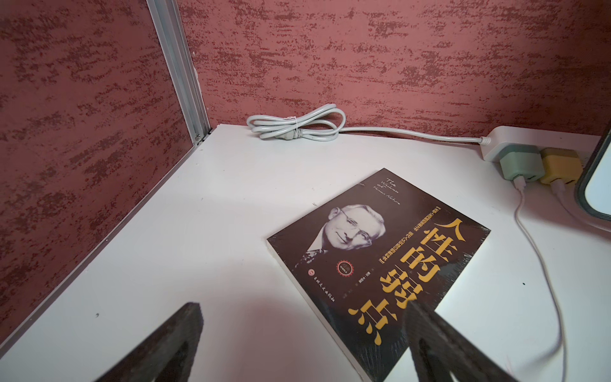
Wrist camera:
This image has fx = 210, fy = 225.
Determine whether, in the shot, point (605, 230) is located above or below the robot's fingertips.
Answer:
above
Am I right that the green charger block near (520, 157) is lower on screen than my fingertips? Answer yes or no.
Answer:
no
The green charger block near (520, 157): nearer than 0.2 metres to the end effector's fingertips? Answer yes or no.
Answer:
no
